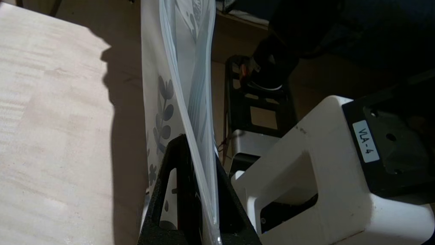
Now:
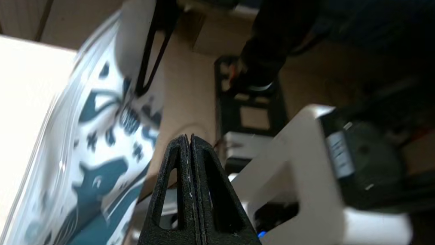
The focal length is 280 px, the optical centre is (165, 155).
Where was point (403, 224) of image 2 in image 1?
[428, 214]
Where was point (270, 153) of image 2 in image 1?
[286, 145]
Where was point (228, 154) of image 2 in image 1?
[236, 150]
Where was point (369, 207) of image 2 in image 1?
[397, 192]
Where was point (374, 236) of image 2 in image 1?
[399, 224]
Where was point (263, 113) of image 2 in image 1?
[272, 114]
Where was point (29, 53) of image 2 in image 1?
[49, 26]
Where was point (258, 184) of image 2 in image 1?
[270, 177]
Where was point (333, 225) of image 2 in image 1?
[357, 211]
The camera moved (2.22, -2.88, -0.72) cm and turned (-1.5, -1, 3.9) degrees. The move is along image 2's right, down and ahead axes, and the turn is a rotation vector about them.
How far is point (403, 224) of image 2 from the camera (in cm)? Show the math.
Same point in image 1: (428, 214)
Lens distortion: small
Without the rotation = (428, 214) rotated by (1.5, 1, -3.9) degrees = (439, 189)
Parallax in x = 439 - 403 = 36 px
Pixels from centre = 439 - 165 = 274 px
Depth = (focal length * move right - pixels from centre * move ahead) / parallax = (280 * 2.22 - 274 * (-0.72)) / 36 = (621.6 - (-197.28)) / 36 = 818.88 / 36 = 22.7 cm
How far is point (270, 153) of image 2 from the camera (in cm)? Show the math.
Same point in image 1: (286, 145)
Lens distortion: small
Without the rotation = (286, 145) rotated by (1.5, 1, -3.9) degrees = (291, 129)
Parallax in y = 129 - 153 = -24 px
Pixels from centre = 129 - 155 = -26 px
Depth = (focal length * move down - pixels from centre * move ahead) / parallax = (280 * (-2.88) - (-26) * (-0.72)) / (-24) = (-806.4 - 18.72) / (-24) = -825.12 / (-24) = 34.4 cm
